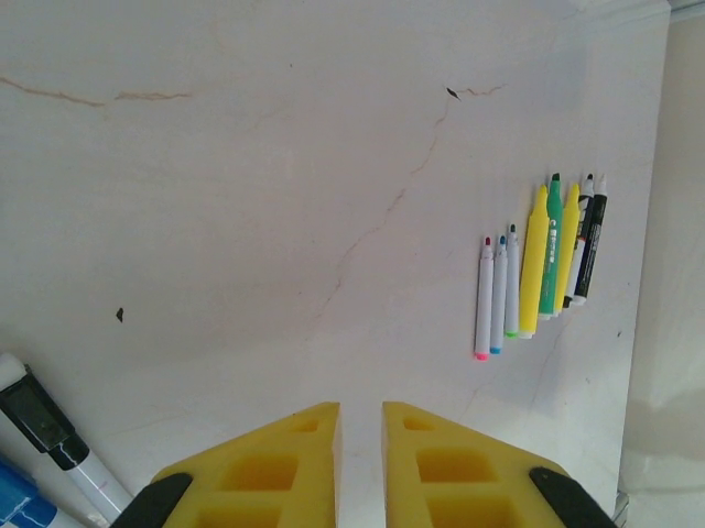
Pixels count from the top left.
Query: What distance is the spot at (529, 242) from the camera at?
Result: 345 millimeters from the camera.
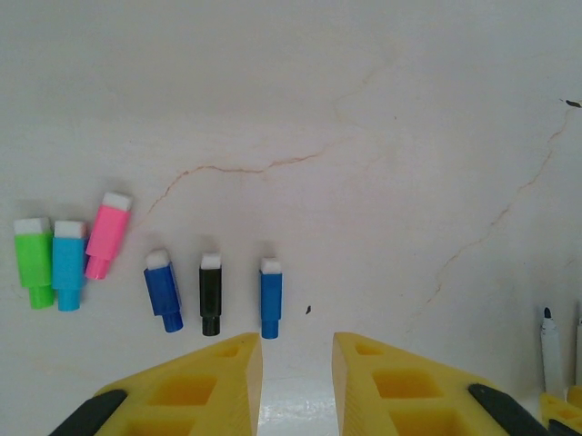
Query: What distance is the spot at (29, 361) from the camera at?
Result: 172 millimeters from the camera.
